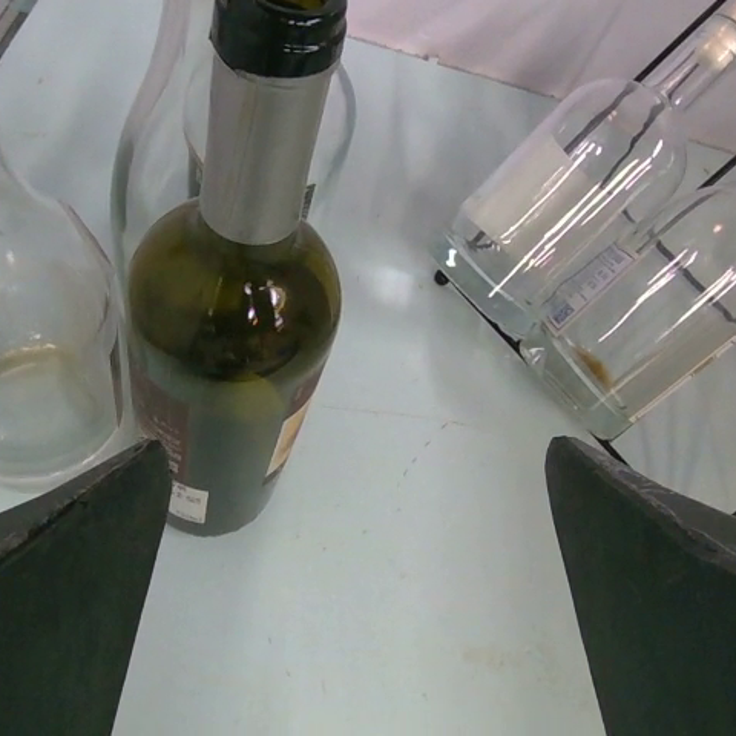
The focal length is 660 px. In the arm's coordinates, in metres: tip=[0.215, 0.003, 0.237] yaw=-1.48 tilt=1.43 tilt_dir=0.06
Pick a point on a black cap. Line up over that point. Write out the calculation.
Black cap: pixel (278, 37)
Where the gripper would land: (251, 627)
Offset right in the image ≈ -0.027 m, after correcting for the viewing angle (in raw pixels, the point is right of the landing spot)
Offset up in the image ≈ 0.066 m
Image right, in the arm's axes = (cos(yaw), sin(yaw)) = (cos(-1.48), sin(-1.48)) = (0.091, -0.996)
Image up, in the arm's axes = (-sin(yaw), cos(yaw)) = (0.996, 0.091)
Move = offset right × image right + offset up × image up = -0.027 × (0.091, -0.996) + 0.066 × (0.996, 0.091) = (0.063, 0.033) m
Target = tip + move = (0.215, 0.003) + (0.063, 0.033) = (0.278, 0.036) m
Length of the move = √(0.063² + 0.033²) = 0.071 m
Lined up before the move (within 0.02 m)? 0.071 ≥ 0.02, so no
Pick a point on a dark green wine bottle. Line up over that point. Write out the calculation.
Dark green wine bottle: pixel (233, 279)
Where the gripper would land: (251, 627)
Offset right in the image ≈ -0.030 m
Offset up in the image ≈ 0.062 m
Image right, in the arm's axes = (cos(yaw), sin(yaw)) = (cos(-1.48), sin(-1.48)) = (0.091, -0.996)
Image up, in the arm's axes = (-sin(yaw), cos(yaw)) = (0.996, 0.091)
Move = offset right × image right + offset up × image up = -0.030 × (0.091, -0.996) + 0.062 × (0.996, 0.091) = (0.059, 0.036) m
Target = tip + move = (0.215, 0.003) + (0.059, 0.036) = (0.274, 0.039) m
Length of the move = √(0.059² + 0.036²) = 0.069 m
Lined up before the move (within 0.02 m)? 0.069 ≥ 0.02, so no
